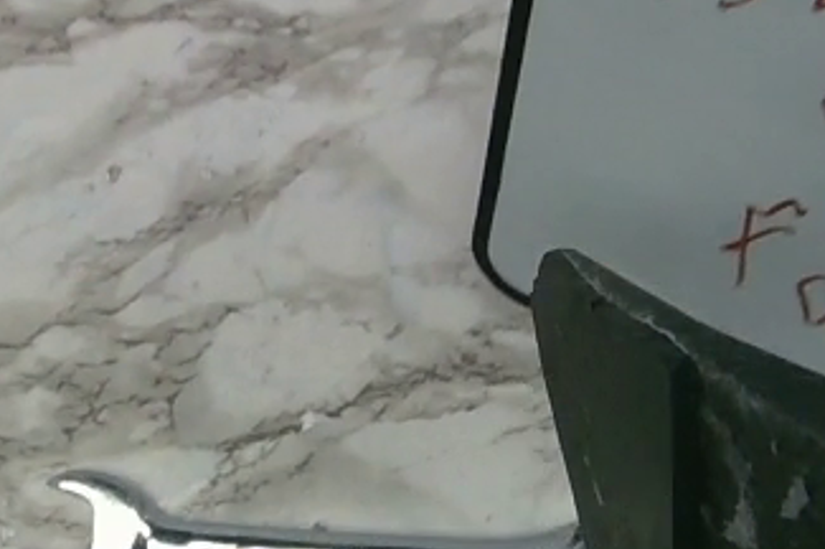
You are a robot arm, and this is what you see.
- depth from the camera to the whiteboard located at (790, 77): 22.8 cm.
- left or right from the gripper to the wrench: Left.
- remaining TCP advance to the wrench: 3.5 cm.
